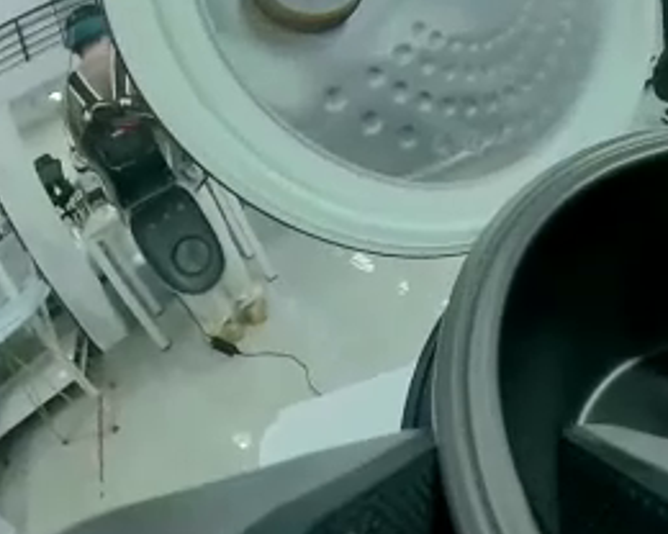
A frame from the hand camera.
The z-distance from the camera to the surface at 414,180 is 16 cm.
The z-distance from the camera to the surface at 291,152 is 14 cm.
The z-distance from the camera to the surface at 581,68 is 17 cm.
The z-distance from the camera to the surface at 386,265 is 211 cm.
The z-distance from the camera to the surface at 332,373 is 161 cm.
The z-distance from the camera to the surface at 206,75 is 12 cm.
